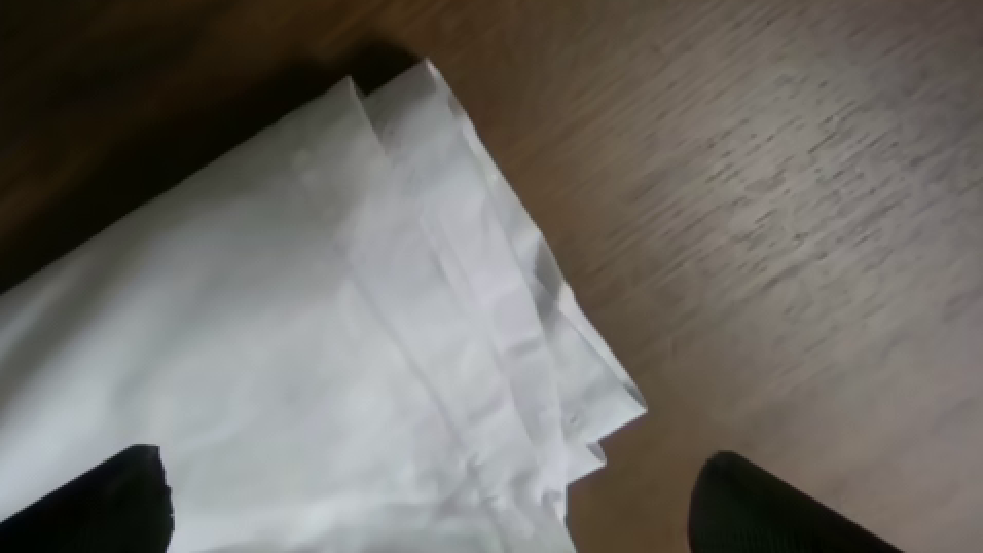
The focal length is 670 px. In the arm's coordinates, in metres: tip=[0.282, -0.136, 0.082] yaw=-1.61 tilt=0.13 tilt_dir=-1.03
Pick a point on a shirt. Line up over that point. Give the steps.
Shirt: at (393, 344)
Going straight down, the gripper lands at: (400, 279)
Gap right in the picture: about -0.002 m
Gap up in the picture: about -0.018 m
Picture right, in the arm's axes = (cos(yaw), sin(yaw)) = (cos(-1.61), sin(-1.61)) = (-0.039, -0.999)
Picture up, in the arm's axes = (-sin(yaw), cos(yaw)) = (0.999, -0.039)
Move = gap right * picture right + gap up * picture up = -0.002 * (-0.039, -0.999) + (-0.018) * (0.999, -0.039) = (-0.018, 0.003) m
Goal = tip + move = (0.282, -0.136) + (-0.018, 0.003) = (0.264, -0.133) m
Length of the move = sqrt((-0.018)^2 + 0.003^2) = 0.018 m
Lined up before moving (within 0.02 m)? 0.018 < 0.02, so yes
